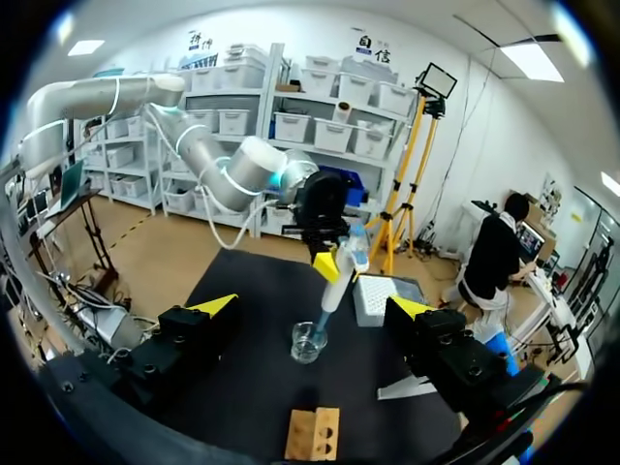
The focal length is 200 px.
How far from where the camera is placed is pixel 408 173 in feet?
6.590

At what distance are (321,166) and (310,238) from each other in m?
1.937

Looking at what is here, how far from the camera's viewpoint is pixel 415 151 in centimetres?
188.6

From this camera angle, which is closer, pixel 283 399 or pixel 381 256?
pixel 283 399

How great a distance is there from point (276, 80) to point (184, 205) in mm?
1525

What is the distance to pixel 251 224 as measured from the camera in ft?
6.460

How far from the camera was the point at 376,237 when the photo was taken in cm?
187.9

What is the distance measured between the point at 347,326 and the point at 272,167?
1.350ft

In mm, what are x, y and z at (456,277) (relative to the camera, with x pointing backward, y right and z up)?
(-1948, 1698, -613)

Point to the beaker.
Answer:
(308, 341)

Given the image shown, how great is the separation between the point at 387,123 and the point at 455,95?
133.1 cm

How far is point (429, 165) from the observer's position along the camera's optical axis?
6.459 ft

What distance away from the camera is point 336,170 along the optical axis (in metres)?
2.084

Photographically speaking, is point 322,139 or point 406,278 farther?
point 322,139

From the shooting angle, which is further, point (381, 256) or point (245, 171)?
point (381, 256)

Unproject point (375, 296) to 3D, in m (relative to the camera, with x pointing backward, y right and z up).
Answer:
(-0.476, 0.153, -0.177)

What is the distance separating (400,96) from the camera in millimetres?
1253

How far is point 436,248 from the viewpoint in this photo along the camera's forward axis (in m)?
2.354
